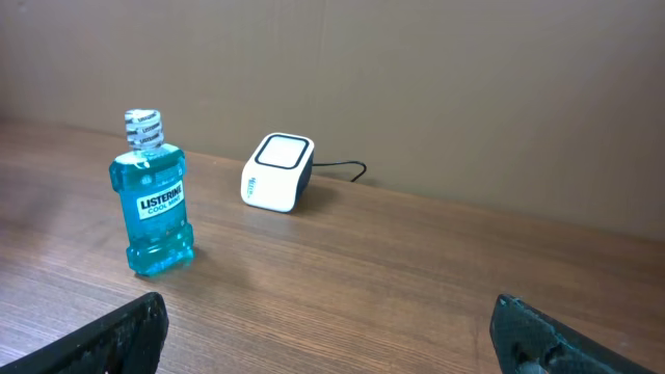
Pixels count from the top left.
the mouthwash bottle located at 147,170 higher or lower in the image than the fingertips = higher
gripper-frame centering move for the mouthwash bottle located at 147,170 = left 0.178 meters, then down 0.050 meters
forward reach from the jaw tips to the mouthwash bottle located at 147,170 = 0.228 meters
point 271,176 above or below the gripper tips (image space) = above
